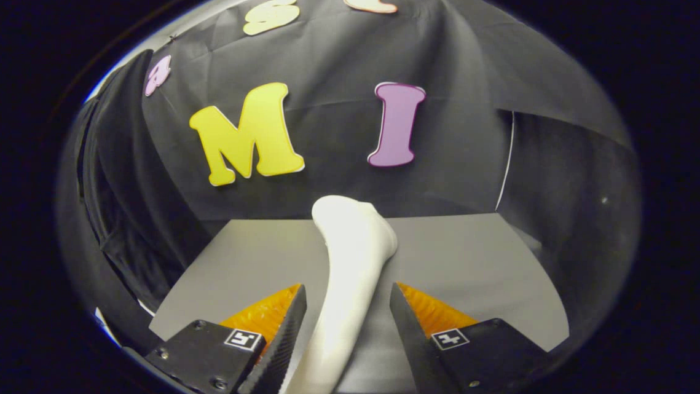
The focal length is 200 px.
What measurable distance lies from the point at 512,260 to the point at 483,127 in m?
0.474

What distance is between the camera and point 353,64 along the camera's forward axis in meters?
0.423

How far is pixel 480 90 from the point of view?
0.419m

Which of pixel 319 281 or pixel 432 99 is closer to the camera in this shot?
pixel 319 281

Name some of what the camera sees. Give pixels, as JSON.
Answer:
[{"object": "garment steamer", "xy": [346, 280]}]

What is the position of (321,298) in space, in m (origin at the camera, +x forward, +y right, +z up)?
(0.193, -0.031, -0.126)

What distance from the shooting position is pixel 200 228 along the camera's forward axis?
293 mm

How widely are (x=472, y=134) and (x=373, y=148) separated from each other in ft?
1.024

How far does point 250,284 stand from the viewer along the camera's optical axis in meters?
0.210

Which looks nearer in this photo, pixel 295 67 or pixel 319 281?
pixel 319 281

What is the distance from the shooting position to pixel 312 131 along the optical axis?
0.508 metres

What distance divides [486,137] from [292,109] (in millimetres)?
565

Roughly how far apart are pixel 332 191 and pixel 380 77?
0.407 metres

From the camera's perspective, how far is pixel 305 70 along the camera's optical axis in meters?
0.423

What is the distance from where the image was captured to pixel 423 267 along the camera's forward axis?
0.224 m

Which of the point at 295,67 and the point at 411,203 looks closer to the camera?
the point at 295,67

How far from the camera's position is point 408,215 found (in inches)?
25.88

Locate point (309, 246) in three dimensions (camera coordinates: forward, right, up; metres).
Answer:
(0.280, -0.059, -0.081)
